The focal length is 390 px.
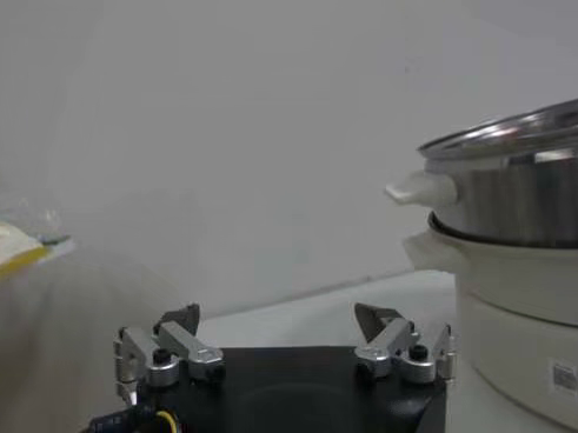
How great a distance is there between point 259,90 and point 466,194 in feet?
1.349

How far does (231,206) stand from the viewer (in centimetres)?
65.8

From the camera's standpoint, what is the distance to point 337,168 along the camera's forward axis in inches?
25.42

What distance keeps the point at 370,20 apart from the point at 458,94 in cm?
17.9

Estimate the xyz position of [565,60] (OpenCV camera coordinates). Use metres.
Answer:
(0.414, -0.234, 0.614)

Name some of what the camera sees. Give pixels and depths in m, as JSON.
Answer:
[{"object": "small code sticker", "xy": [566, 378], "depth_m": 0.276}]

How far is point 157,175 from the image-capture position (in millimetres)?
647

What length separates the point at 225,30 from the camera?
0.606m

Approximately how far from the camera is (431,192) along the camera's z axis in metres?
0.320

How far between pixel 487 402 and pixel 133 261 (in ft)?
1.862

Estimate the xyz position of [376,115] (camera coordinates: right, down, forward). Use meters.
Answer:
(0.137, -0.160, 0.630)

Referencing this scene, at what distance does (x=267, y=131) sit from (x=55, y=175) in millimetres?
380

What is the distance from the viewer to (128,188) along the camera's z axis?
2.138 feet

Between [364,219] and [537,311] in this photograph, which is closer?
[537,311]

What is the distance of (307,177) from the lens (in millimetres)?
648

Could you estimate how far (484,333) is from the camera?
33.6cm

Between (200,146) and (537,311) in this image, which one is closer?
(537,311)
